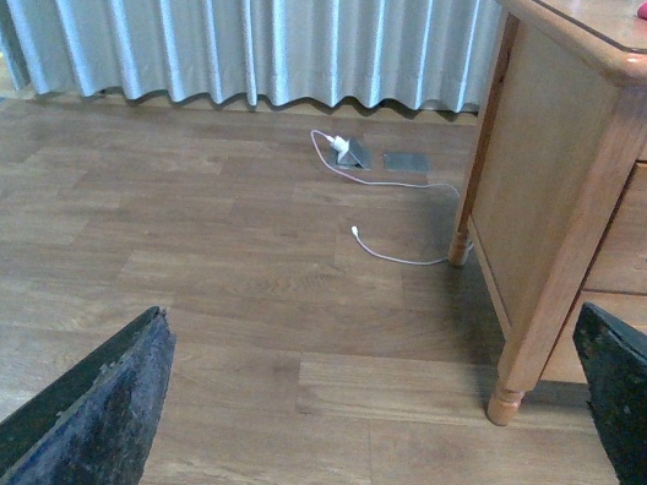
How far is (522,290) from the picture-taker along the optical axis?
60.4cm

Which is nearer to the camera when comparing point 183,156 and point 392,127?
point 183,156

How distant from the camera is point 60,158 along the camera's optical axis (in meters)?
1.288

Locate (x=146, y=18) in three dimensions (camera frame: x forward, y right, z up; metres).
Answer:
(1.471, -0.544, 0.687)

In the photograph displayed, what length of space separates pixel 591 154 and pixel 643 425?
0.423 m

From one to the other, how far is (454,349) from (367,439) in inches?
9.24

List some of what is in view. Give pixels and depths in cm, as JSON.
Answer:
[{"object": "wooden floor", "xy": [174, 248], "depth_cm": 101.3}]

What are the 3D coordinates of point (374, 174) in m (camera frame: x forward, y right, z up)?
(1.313, 0.136, 0.183)

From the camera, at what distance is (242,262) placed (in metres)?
0.985

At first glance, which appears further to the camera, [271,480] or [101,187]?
[101,187]

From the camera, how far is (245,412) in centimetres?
70.6

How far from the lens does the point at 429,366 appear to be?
79.2 cm

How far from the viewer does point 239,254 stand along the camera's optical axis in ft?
3.298

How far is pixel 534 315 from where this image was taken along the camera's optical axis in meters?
0.553

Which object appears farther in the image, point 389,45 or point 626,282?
point 389,45

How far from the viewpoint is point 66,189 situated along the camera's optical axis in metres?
1.170

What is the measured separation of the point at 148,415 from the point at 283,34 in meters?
1.560

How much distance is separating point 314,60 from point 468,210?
0.896m
